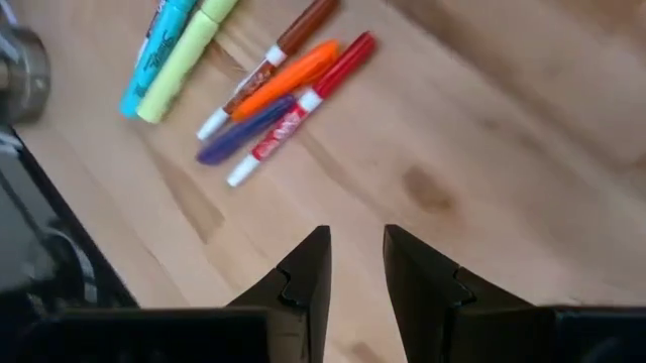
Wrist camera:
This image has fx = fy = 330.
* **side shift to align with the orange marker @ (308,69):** left: 21 millimetres
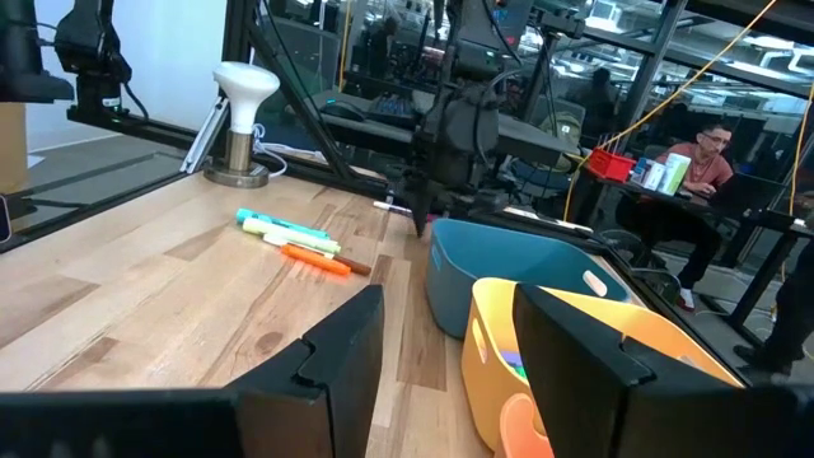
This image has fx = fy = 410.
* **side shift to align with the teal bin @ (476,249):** right: 71 millimetres
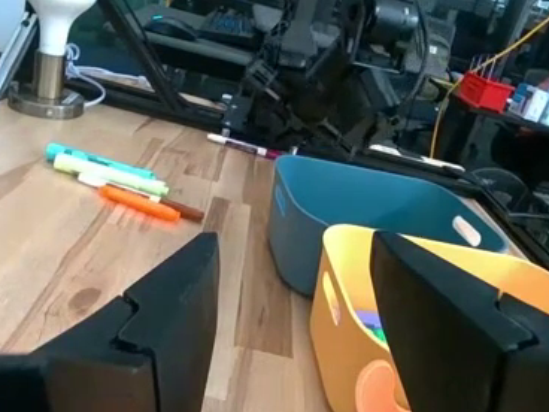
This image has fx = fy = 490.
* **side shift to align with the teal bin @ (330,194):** right: 74 millimetres
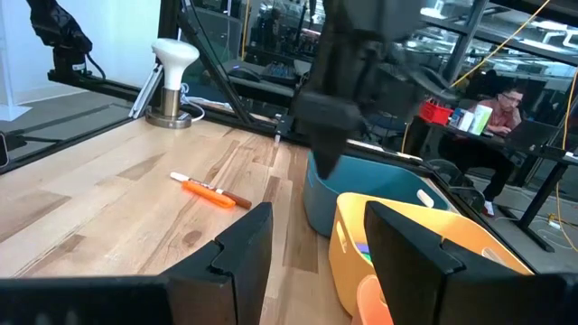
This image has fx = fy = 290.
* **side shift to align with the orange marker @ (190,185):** left: 160 millimetres
